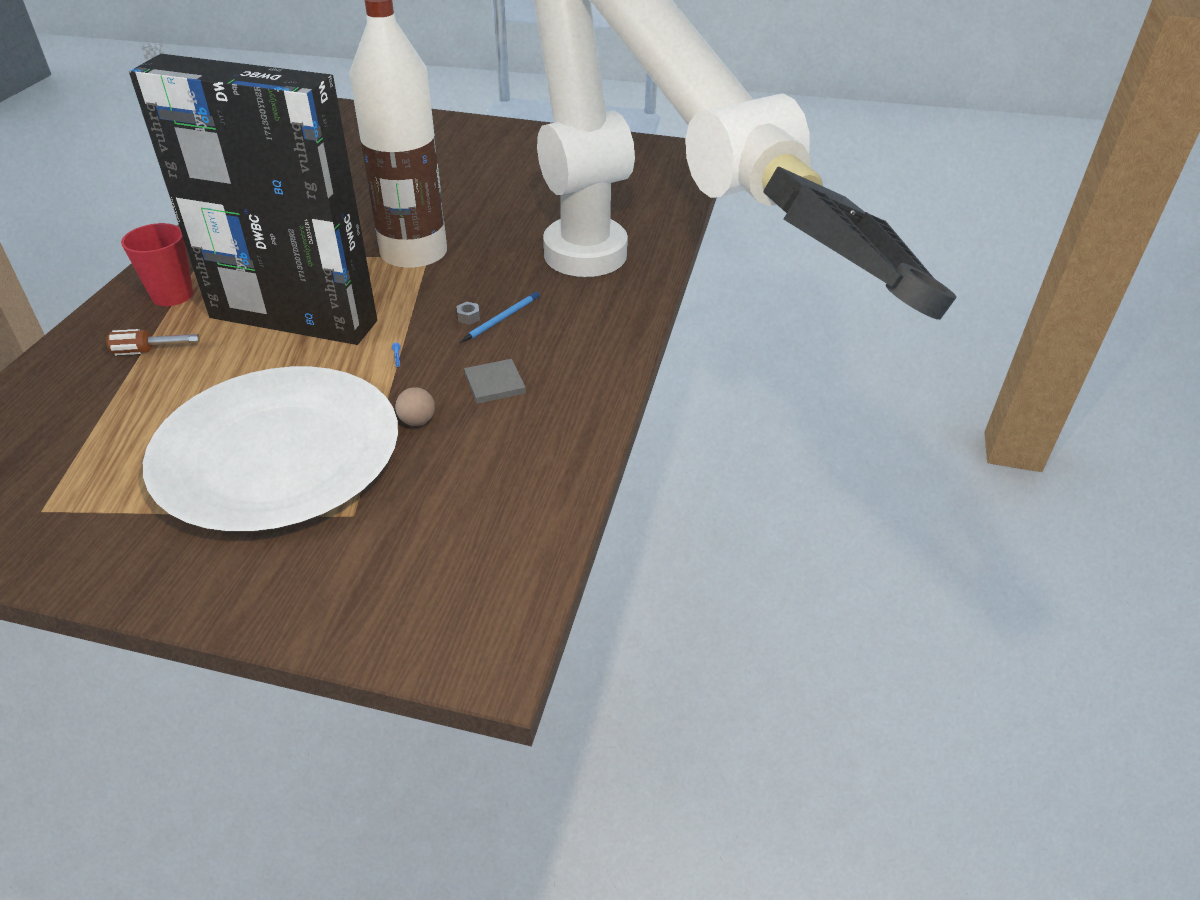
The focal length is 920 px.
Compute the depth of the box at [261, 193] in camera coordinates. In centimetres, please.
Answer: 95.3 cm
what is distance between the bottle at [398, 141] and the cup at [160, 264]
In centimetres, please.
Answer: 31.0 cm
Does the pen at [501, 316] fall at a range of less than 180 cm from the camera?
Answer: yes
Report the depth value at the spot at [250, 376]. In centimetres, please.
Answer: 98.4 cm
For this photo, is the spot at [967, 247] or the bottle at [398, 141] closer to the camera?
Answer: the bottle at [398, 141]
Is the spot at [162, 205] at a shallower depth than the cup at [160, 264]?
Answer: no
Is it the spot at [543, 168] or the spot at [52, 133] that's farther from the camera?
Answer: the spot at [52, 133]
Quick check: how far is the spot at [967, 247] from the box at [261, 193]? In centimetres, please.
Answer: 234.5 cm
